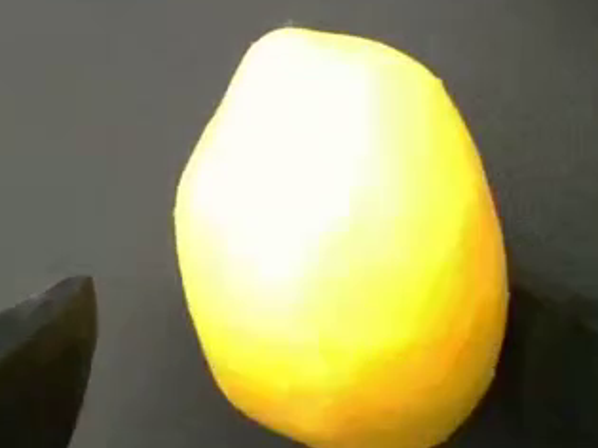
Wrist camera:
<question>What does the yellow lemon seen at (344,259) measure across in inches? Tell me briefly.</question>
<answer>roughly 2.1 in</answer>
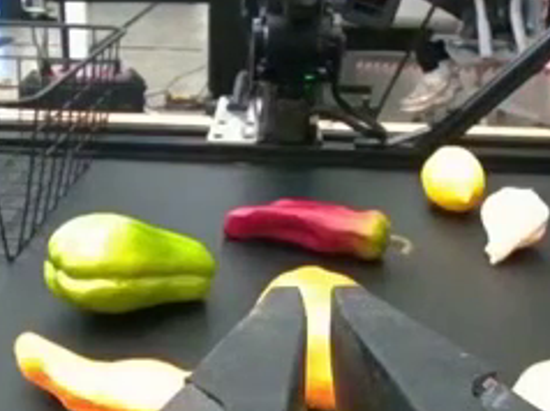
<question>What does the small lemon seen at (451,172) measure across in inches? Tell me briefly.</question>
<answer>roughly 2.0 in</answer>
